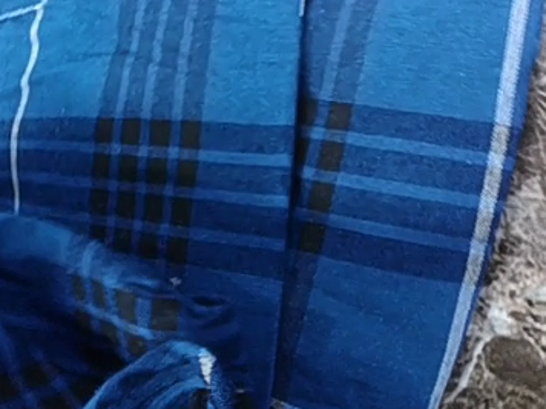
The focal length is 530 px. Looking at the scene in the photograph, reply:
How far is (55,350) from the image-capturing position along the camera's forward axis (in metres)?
0.132

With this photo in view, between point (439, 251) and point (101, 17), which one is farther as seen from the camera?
point (101, 17)

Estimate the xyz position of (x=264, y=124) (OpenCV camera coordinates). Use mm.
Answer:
(-2, -20, 131)

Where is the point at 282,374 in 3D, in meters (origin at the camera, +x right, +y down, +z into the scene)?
(0.003, 0.043, 0.128)

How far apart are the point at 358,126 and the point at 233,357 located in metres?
0.065

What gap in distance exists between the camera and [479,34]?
116 millimetres

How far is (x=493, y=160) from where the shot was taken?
0.379 feet

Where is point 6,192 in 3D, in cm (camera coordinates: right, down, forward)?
(-9.0, -0.3, 16.2)

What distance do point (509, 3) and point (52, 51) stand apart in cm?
13.9

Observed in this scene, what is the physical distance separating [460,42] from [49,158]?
123 mm

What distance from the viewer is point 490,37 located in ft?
0.379

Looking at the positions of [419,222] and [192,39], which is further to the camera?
[192,39]

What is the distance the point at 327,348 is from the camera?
12.4 cm

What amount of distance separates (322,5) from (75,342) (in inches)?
4.43

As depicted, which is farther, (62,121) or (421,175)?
(62,121)

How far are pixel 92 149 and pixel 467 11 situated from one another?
11.0 centimetres

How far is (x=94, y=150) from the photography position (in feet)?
0.480

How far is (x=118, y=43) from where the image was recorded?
0.486ft

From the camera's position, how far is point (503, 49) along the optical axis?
11.5 cm

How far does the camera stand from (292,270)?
129 millimetres

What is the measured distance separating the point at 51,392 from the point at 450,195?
11.0 cm
